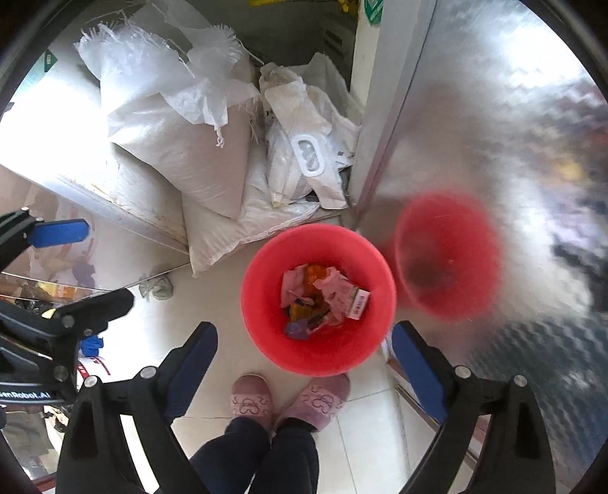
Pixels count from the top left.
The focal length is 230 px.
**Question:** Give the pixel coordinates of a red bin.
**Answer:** <318, 296>

